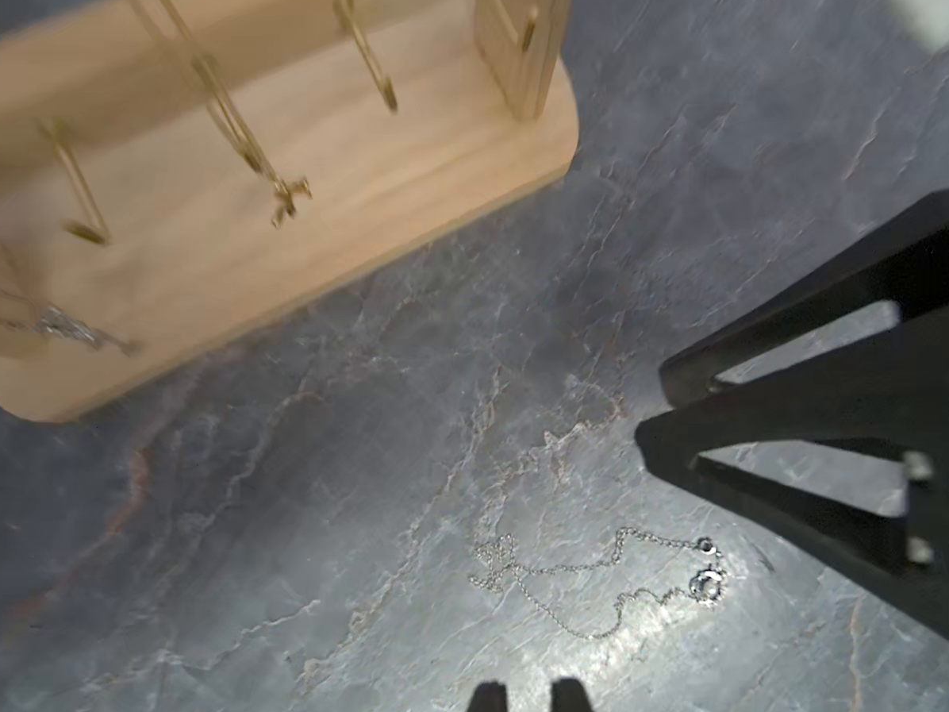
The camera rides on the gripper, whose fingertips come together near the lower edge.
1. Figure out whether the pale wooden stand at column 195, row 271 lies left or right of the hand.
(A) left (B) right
(A)
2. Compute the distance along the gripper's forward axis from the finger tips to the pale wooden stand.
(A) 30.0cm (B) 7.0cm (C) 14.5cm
(C)
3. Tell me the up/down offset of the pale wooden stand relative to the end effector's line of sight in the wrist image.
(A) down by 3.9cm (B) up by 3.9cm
(B)
